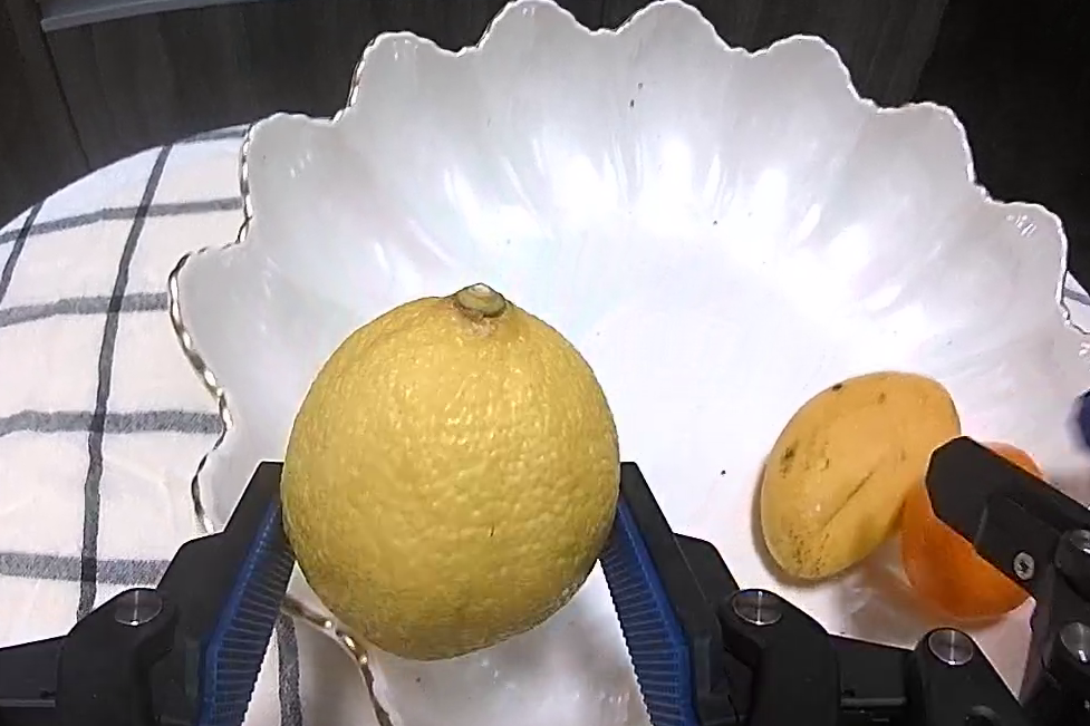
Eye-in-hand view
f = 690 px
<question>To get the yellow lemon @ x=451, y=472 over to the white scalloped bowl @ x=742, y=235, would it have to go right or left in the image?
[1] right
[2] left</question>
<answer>1</answer>
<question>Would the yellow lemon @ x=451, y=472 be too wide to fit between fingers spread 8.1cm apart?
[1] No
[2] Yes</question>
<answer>1</answer>
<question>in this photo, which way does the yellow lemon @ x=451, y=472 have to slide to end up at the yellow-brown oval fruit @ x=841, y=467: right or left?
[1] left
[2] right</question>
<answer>2</answer>
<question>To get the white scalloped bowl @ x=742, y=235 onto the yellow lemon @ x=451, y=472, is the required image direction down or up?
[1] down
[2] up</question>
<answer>1</answer>
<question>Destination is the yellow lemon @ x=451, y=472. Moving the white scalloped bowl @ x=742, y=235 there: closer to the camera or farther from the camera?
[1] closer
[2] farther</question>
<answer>1</answer>
